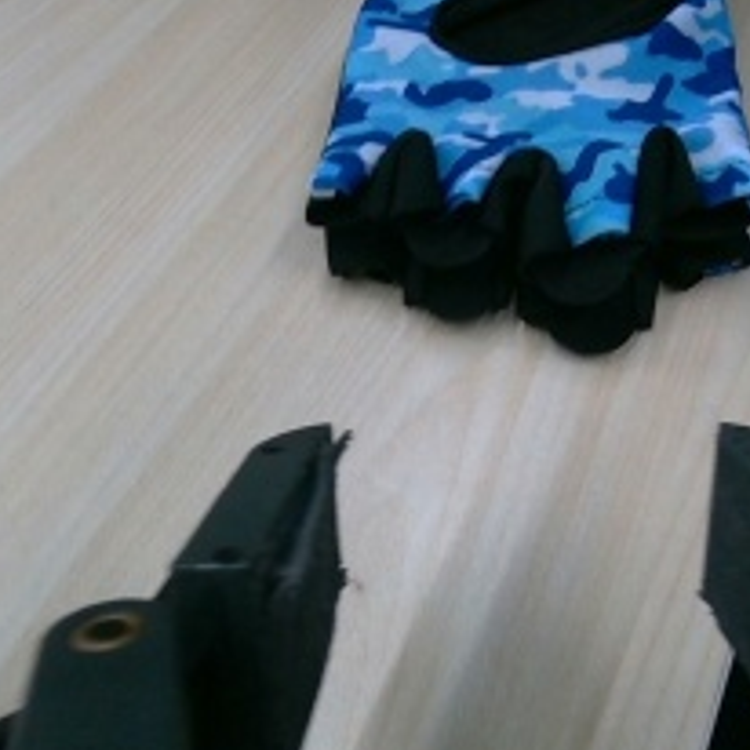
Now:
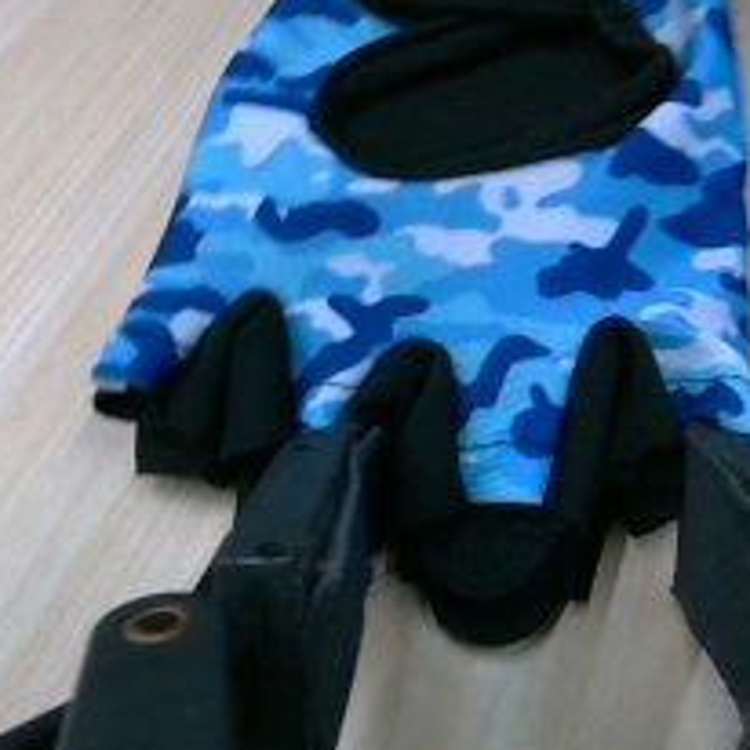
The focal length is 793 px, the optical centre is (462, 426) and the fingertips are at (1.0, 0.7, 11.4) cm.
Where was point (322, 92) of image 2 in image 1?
[434, 20]
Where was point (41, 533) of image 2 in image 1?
[217, 325]
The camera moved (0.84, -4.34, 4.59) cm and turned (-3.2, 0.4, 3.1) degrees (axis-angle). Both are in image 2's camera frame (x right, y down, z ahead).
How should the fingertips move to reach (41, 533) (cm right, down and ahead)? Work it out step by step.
In image 1: (217, 325)
Lens distortion: small
Corrected for the turn = (217, 325) rotated by (3.2, -0.4, -3.1) degrees = (202, 293)
Disparity in y = 293 - 533 = -240 px
Pixels from centre = 293 - 426 = -133 px
Depth = (focal length · move down - pixels from centre · move ahead) / disparity = (793 · (-4.34) - (-133) · 4.59) / (-240) = (-3441.62 - (-610.47)) / (-240) = -2831.15 / (-240) = 11.8 cm
Right of the camera = (x - centre x) · depth / focal length = (41 - 462) · 11.8 / 793 = -6.3 cm
Down from the camera = (y - centre y) · depth / focal length = (533 - 426) · 11.8 / 793 = 1.6 cm
Offset = (right, down, depth) - fingertips = (-6.3, 1.6, 11.8) - (1.0, 0.7, 11.4) = (-7.3, 0.9, 0.4) cm
Would closing now pinch that exact spot? no
